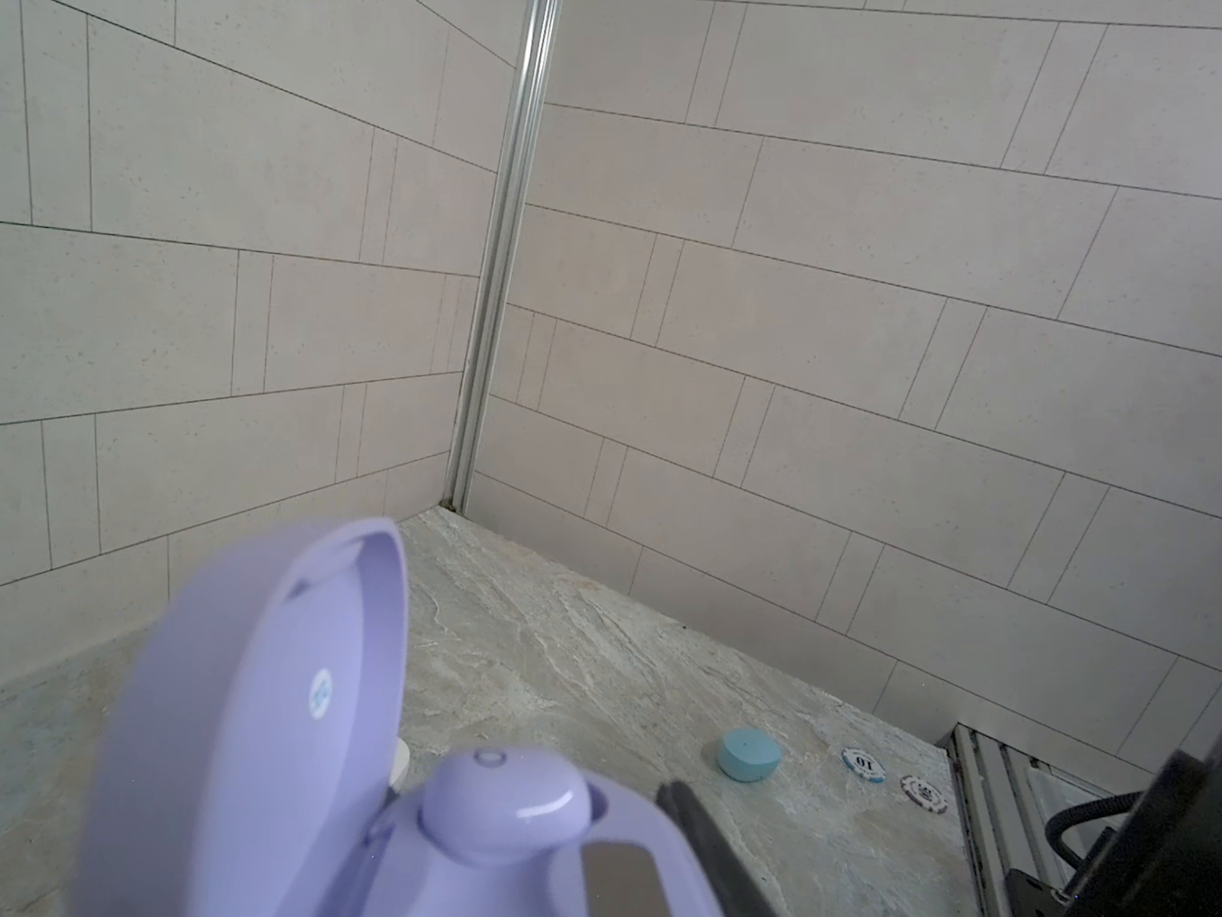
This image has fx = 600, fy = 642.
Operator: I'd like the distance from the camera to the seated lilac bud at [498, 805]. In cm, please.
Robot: Approx. 7.6 cm
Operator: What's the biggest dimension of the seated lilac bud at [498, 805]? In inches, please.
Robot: Approx. 0.9 in
